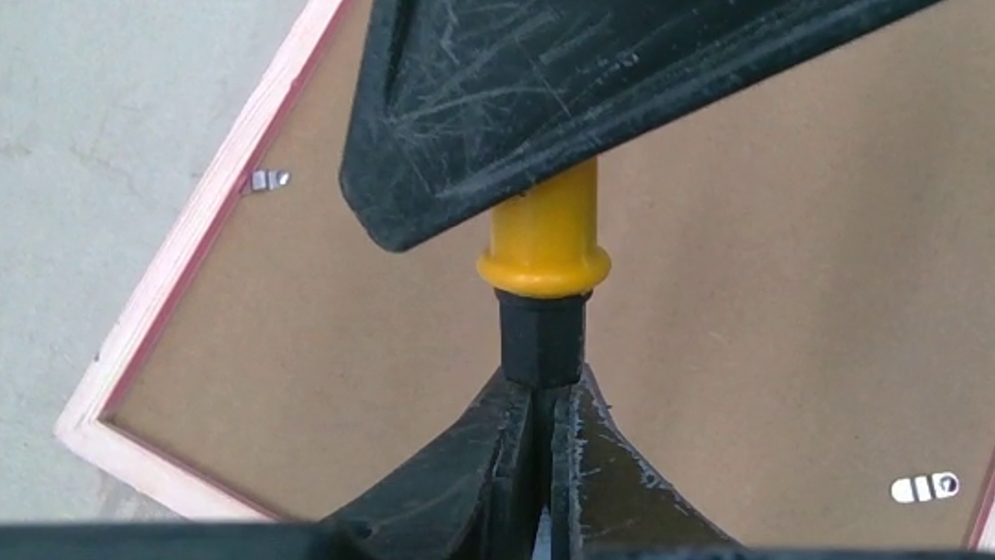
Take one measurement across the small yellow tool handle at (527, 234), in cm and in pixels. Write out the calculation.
True size ~ 1.6 cm
Endpoints: (490, 240), (596, 225)
Size in the image = sqrt((596 - 490)**2 + (240 - 225)**2) = 107 px
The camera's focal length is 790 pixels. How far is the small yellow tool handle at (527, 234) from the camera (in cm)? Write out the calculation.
Distance = focal length * true size / size in the image = 790 * 1.6 / 107 = 11.8 cm
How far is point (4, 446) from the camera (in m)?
0.316
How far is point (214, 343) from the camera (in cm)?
30.7
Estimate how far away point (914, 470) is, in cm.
28.4
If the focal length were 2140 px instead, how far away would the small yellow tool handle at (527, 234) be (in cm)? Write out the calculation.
Distance = focal length * true size / size in the image = 2140 * 1.6 / 107 = 32.0 cm
